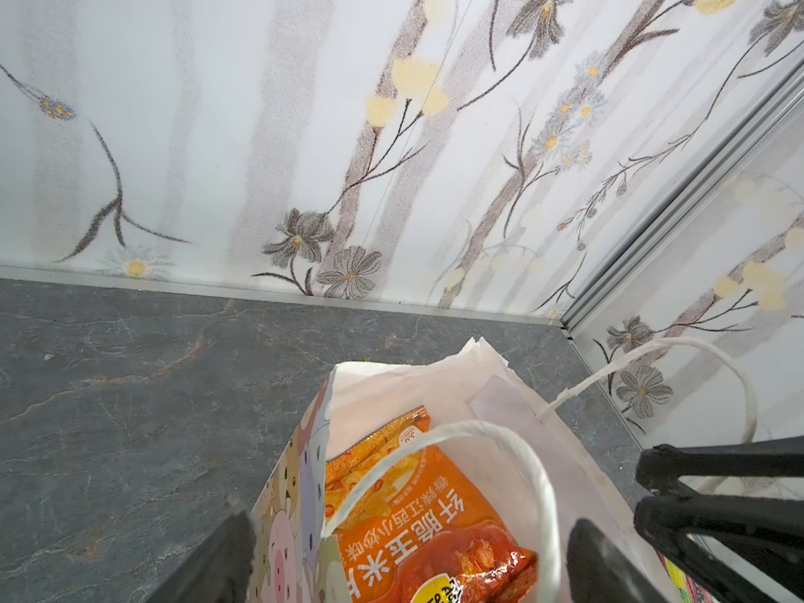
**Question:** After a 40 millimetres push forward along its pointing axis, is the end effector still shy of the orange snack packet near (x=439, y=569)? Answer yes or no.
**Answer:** Yes.

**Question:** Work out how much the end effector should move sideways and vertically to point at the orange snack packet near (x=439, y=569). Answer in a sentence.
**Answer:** Go 18 millimetres right and 136 millimetres down.

